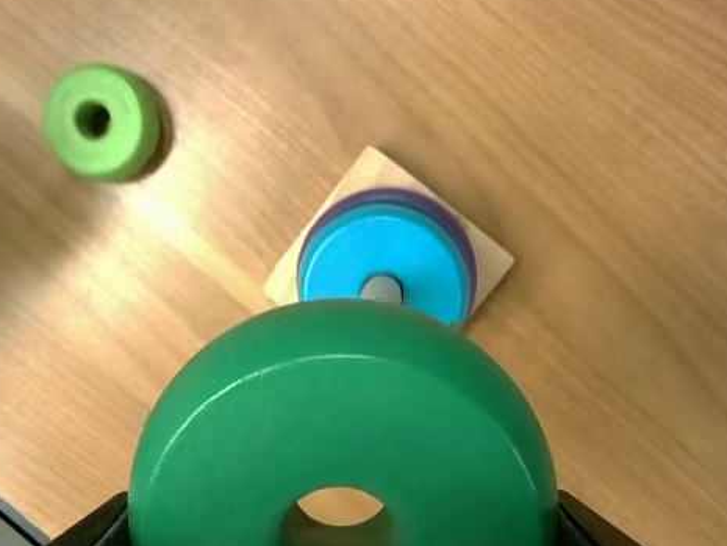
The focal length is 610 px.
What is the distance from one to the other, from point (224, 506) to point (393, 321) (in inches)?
1.28

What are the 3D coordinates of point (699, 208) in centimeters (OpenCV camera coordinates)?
(15.6, -3.0, 28.7)

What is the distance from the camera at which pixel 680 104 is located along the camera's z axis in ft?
0.927

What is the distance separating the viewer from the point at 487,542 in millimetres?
78

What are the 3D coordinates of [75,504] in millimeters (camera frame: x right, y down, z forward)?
(-157, 127, 318)

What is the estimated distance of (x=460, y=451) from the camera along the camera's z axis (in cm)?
7.6

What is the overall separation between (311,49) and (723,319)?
233 mm

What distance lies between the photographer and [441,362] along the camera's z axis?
0.253ft

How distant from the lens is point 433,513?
77mm

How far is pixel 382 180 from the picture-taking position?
10.74 inches

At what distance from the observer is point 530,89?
0.285 metres

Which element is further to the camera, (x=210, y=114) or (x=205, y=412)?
(x=210, y=114)

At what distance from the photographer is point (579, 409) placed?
0.301 meters

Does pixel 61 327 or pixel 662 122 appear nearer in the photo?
pixel 662 122

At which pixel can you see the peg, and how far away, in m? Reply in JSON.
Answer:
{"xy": [382, 287], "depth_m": 0.214}

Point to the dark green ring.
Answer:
(204, 441)

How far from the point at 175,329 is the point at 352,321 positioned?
0.245 meters

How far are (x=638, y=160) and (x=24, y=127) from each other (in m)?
0.296

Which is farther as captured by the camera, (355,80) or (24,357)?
(24,357)
